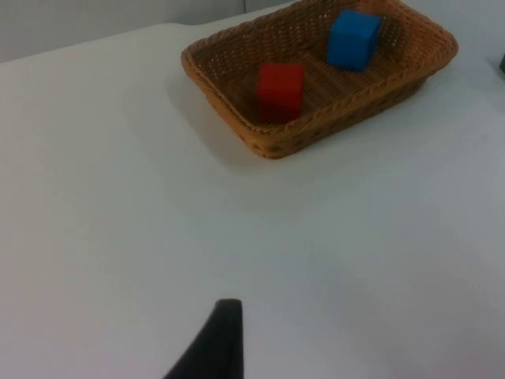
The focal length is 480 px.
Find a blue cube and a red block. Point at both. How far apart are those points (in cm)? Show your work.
Blue cube: at (355, 31), depth ≈ 58.6 cm
Red block: at (281, 79), depth ≈ 53.5 cm
Difference across the image ≈ 11.5 cm
Depth difference = 58.6 − 53.5 = 5.1 cm
Distance = √(difference across the image² + depth difference²) = √(11.5² + 5.1²) = 12.6 cm
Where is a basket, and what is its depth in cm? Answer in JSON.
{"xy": [223, 62], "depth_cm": 60.1}
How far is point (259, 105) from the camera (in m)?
0.543
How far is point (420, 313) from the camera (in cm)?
42.0
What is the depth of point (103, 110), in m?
0.602
